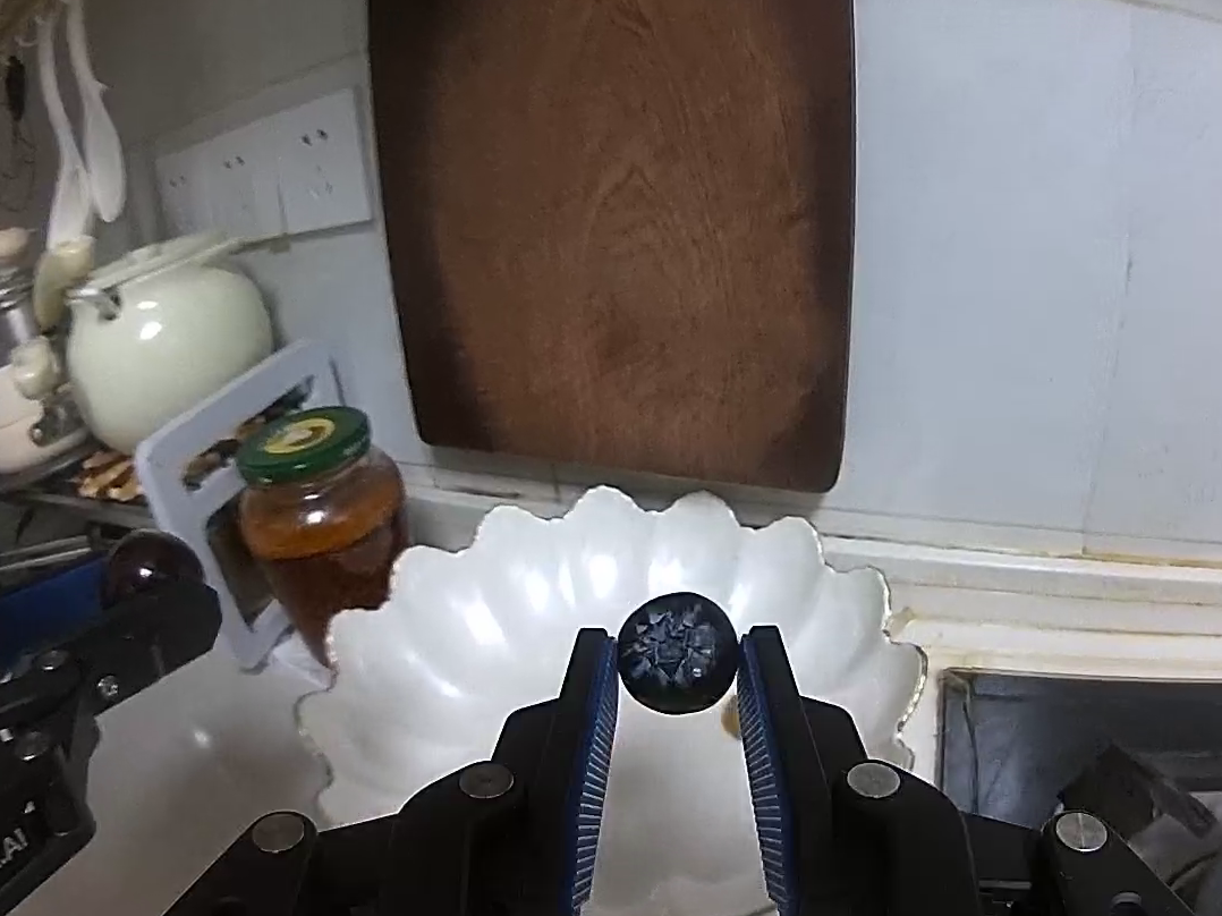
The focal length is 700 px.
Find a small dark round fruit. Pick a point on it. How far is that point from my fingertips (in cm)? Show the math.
Where the fingertips would meet: at (681, 652), depth ≈ 12.9 cm
Small dark round fruit: at (676, 649), depth ≈ 12.0 cm
Forward = object depth − fingertip depth = 12.0 − 12.9 = -0.9 cm
Right of the fingertips ≈ -0.1 cm
Down from the fingertips ≈ -0.3 cm
Total distance = √(forward² + right² + down²) = √((-0.9)² + (-0.1)² + (-0.3)²) = 1.0 cm
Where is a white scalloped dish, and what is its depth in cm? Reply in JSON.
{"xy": [474, 633], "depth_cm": 38.4}
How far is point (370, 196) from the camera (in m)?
0.398
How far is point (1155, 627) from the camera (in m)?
0.360
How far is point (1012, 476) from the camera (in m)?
0.367
